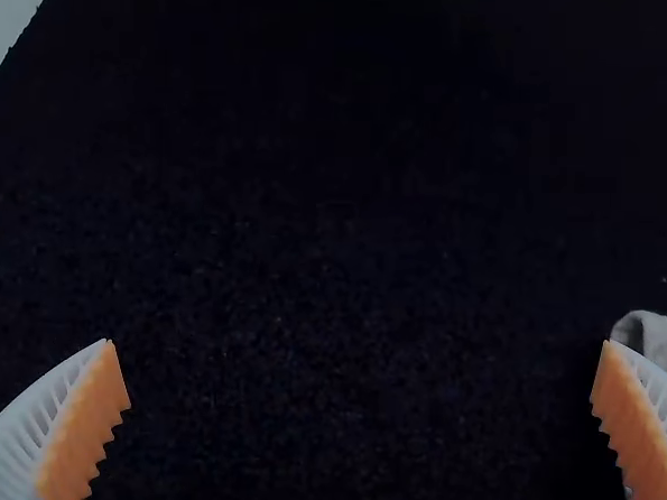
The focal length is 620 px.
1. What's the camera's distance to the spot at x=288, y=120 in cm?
About 25.2 centimeters.
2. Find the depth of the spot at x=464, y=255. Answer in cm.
About 23.2 centimeters.
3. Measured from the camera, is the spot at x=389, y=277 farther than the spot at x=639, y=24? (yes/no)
No.
